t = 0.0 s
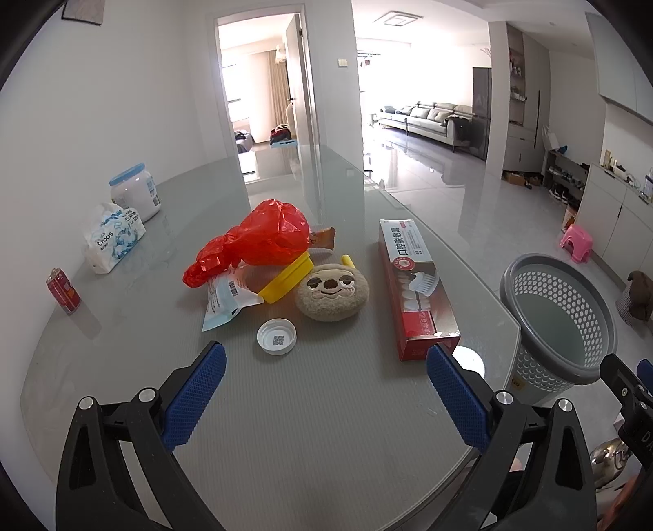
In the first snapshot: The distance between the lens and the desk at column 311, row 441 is 6.8 inches.
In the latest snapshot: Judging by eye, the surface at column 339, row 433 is 7.0 inches from the camera.
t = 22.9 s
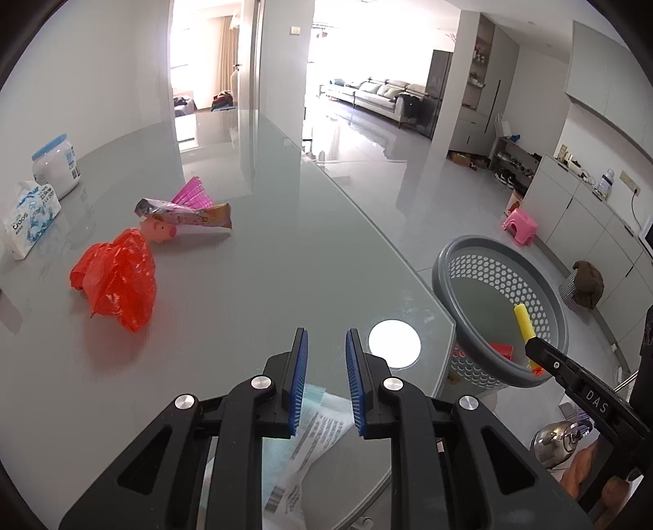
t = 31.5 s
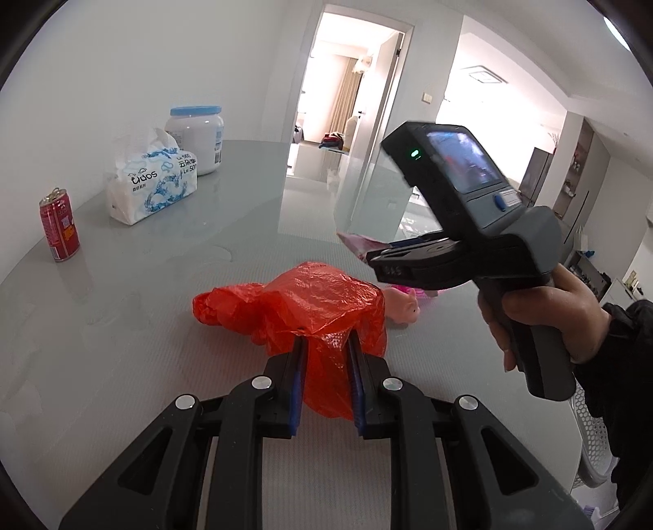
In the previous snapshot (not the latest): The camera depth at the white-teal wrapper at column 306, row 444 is 4.5 inches.
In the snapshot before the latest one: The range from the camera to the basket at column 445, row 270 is 12.0 inches.
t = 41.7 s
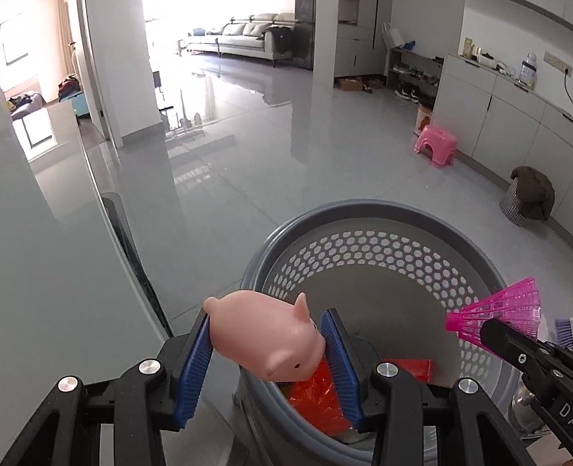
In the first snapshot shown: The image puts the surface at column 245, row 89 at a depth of 174.6 inches.
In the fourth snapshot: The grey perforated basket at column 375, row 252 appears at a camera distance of 13.1 inches.
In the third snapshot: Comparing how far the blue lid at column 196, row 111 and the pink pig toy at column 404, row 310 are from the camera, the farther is the blue lid.
